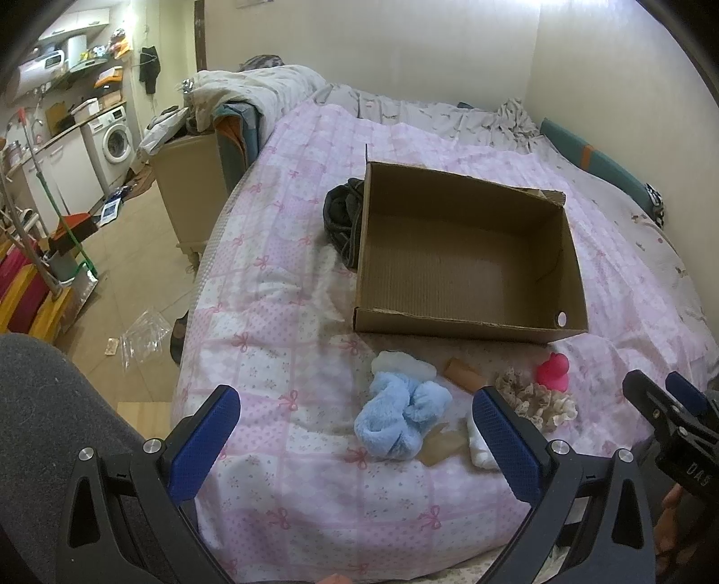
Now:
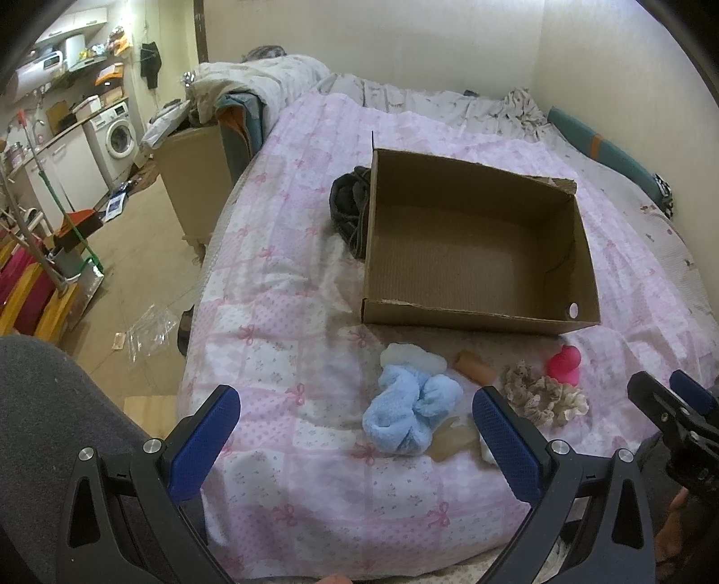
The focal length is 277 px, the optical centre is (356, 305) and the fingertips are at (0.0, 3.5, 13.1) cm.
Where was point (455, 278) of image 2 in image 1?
[445, 287]
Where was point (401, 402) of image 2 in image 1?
[392, 407]
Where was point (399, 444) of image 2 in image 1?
[390, 448]
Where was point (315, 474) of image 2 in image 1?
[309, 477]
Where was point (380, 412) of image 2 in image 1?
[371, 417]
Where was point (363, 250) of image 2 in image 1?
[355, 260]
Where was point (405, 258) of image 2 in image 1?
[396, 267]
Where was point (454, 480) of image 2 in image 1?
[444, 483]
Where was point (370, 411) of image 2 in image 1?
[361, 416]
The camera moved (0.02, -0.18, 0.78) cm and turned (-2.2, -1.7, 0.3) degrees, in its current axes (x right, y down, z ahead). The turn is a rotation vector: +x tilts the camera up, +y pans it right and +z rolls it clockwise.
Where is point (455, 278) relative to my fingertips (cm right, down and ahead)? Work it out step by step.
In image 1: (445, 287)
Lens distortion: small
Corrected for the turn = (445, 287) rotated by (2.2, 1.7, -0.3) degrees = (454, 276)
Disparity in y = 276 - 278 = -2 px, too small to triangulate
Estimated depth ≈ 34.0 cm
Right of the camera ≈ 12.9 cm
Down from the camera ≈ -3.5 cm
From the fingertips = (right, down, depth) - fingertips = (12.9, -3.5, 34.0) - (0.0, 3.5, 13.1) = (12.9, -7.0, 20.9) cm
If I closed now, would that point be between the fingertips? no
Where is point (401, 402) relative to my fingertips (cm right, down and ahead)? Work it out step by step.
In image 1: (392, 407)
Lens distortion: small
Corrected for the turn = (392, 407) rotated by (2.2, 1.7, -0.3) degrees = (400, 395)
Disparity in y = 395 - 402 = -7 px, too small to triangulate
Estimated depth ≈ 20.3 cm
Right of the camera ≈ 3.5 cm
Down from the camera ≈ 7.5 cm
From the fingertips = (right, down, depth) - fingertips = (3.5, 7.5, 20.3) - (0.0, 3.5, 13.1) = (3.5, 4.0, 7.2) cm
If I closed now, would that point be between the fingertips? no
